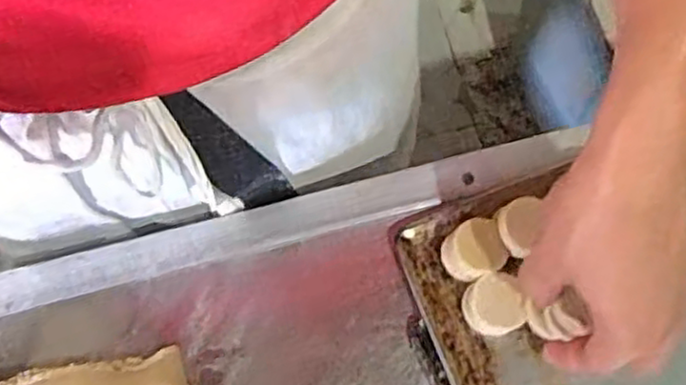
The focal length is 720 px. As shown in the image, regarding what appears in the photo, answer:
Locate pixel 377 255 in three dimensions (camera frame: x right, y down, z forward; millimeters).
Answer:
(23, 41, 471)

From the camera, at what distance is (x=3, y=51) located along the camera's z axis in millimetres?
308

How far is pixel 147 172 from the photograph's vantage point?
425mm

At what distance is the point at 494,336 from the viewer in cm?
42.3

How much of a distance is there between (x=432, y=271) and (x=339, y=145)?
10.9 centimetres

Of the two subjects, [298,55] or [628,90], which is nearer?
[628,90]

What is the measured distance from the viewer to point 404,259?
0.450 m

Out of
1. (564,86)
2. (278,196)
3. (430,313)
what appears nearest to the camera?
(430,313)

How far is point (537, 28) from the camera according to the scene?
1.291 metres

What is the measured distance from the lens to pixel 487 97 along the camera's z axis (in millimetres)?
1437

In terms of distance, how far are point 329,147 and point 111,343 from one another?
7.41 inches

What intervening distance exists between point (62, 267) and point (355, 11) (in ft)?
0.841

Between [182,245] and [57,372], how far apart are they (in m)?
0.106

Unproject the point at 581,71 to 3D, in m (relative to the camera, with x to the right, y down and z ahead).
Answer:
(0.392, -0.198, 1.186)

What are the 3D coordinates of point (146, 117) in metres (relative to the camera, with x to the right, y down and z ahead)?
(-0.103, -0.039, 0.376)

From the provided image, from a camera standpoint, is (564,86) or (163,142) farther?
(564,86)

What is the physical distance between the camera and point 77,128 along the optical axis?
38.8cm

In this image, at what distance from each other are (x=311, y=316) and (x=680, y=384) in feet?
0.736

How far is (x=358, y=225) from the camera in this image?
0.481 meters

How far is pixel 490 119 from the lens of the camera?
143.0 cm

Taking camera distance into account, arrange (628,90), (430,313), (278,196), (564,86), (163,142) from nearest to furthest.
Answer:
(628,90) → (163,142) → (430,313) → (278,196) → (564,86)

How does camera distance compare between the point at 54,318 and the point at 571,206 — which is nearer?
the point at 571,206

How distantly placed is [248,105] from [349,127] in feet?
0.309
